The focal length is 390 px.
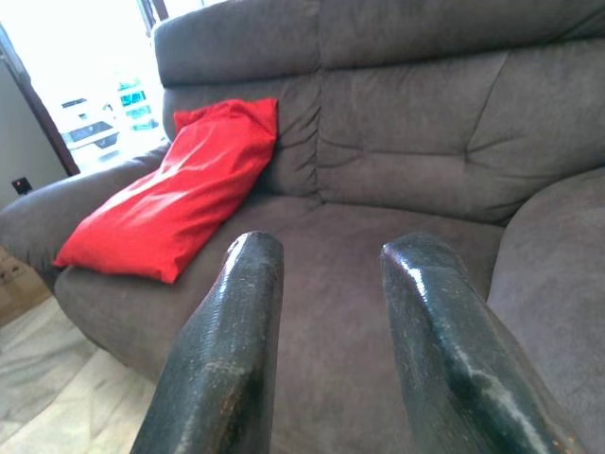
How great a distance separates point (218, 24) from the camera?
103.9 centimetres

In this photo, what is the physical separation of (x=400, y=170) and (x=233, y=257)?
0.791 metres

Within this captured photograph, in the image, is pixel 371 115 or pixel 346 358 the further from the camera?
pixel 371 115

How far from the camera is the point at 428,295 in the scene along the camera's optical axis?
68 millimetres

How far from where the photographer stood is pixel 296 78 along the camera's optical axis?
0.988 metres

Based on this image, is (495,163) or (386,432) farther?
(495,163)

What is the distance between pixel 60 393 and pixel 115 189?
2.194ft

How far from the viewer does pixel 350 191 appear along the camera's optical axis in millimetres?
919

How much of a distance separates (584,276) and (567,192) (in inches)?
9.35

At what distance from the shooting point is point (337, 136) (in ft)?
3.034

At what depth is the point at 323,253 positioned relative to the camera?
2.404 feet

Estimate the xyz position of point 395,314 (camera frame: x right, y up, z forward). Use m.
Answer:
(0.021, -0.021, 0.089)

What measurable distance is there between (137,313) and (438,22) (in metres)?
0.821

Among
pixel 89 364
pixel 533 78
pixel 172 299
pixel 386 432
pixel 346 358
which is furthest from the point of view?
pixel 89 364

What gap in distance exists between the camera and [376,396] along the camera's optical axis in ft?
1.572

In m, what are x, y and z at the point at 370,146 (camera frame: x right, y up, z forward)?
(0.149, 0.178, 0.872)

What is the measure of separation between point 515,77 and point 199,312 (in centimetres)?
77.8

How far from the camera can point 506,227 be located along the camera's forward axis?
2.404 feet

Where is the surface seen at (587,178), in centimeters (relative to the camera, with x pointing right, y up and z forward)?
(45.8, 7.5, 61.7)

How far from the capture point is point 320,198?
1000 millimetres

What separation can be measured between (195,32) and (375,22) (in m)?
0.575

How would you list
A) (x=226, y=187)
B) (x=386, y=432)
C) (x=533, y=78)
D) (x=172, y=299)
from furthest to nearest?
1. (x=226, y=187)
2. (x=172, y=299)
3. (x=533, y=78)
4. (x=386, y=432)

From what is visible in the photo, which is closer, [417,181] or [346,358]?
[346,358]
